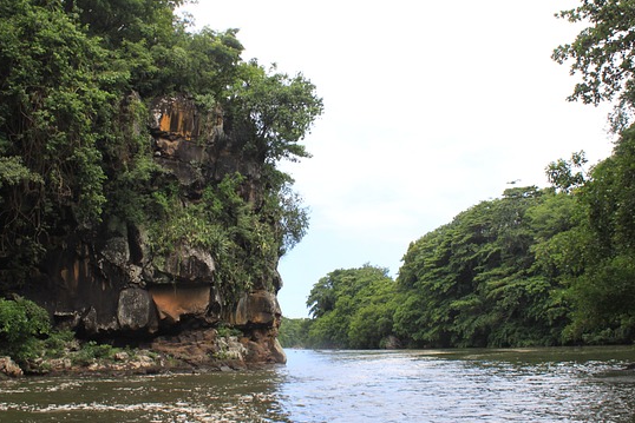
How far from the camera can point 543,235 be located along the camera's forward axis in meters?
48.8

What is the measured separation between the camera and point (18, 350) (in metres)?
19.8

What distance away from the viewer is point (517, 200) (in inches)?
2338

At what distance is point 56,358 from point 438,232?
55.7 m

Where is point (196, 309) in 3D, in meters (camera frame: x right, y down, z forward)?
(-5.68, 4.59, 27.12)

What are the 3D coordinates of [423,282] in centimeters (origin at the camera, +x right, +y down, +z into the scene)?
(1201, 807, 6646)

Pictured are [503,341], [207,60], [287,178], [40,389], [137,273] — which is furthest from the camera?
[503,341]

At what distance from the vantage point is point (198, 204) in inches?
1192

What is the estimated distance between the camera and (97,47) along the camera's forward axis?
23102 millimetres

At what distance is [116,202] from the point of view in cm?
2514

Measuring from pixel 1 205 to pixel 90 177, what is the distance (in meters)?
3.44

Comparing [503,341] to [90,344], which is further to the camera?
[503,341]

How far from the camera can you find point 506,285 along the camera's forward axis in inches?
2047

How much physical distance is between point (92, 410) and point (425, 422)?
5811 mm

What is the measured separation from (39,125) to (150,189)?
8.01 meters

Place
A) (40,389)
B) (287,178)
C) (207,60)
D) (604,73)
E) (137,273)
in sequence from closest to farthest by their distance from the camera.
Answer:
(40,389)
(604,73)
(137,273)
(207,60)
(287,178)

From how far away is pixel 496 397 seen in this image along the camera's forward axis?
41.0 ft

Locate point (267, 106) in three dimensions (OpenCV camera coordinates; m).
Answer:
(-2.91, -6.07, 33.55)

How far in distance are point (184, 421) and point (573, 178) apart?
1325cm

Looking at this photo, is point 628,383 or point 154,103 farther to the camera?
point 154,103

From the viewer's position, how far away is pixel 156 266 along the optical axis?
25761 mm

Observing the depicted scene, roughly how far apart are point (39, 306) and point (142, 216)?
236 inches
